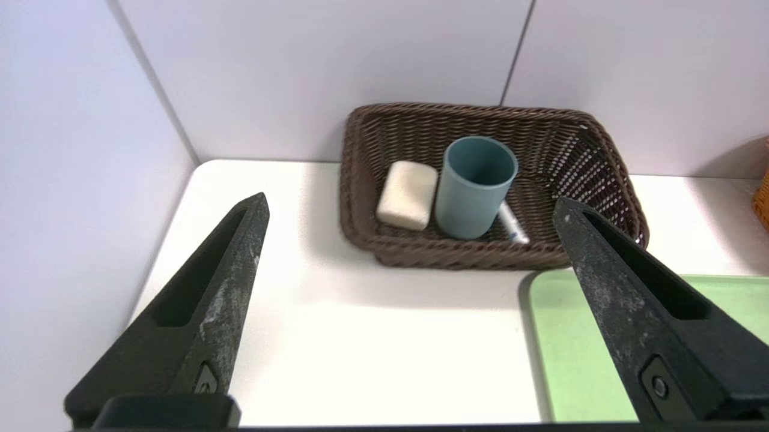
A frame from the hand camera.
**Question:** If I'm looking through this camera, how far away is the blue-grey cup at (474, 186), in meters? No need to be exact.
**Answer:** The blue-grey cup at (474, 186) has a depth from the camera of 0.39 m.

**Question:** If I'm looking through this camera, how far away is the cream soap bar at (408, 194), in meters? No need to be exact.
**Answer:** The cream soap bar at (408, 194) has a depth from the camera of 0.46 m.

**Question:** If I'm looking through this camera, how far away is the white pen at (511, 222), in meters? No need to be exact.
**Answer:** The white pen at (511, 222) has a depth from the camera of 0.48 m.

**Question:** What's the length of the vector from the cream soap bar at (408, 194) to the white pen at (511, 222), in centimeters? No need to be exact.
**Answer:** The distance from the cream soap bar at (408, 194) to the white pen at (511, 222) is 14 cm.

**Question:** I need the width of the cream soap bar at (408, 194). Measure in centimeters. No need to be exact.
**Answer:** The cream soap bar at (408, 194) measures 6 cm across.

